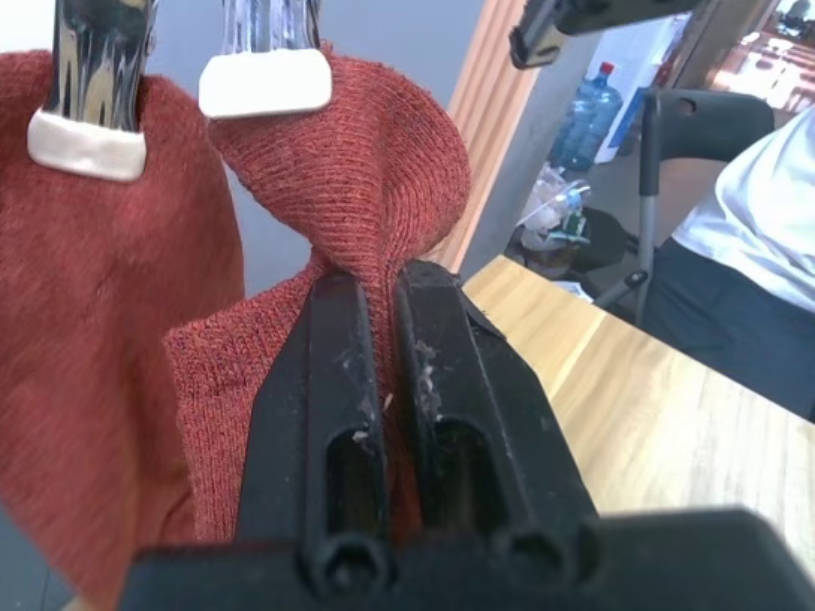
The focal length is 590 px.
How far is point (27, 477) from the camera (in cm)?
12.1
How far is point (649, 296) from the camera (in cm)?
90.3
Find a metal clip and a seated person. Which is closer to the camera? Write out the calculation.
Metal clip: at (94, 36), depth ≈ 10.5 cm
Seated person: at (755, 238), depth ≈ 83.0 cm
Comparison: 10.5 < 83.0
Closer to the camera: metal clip
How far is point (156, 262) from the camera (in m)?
0.125
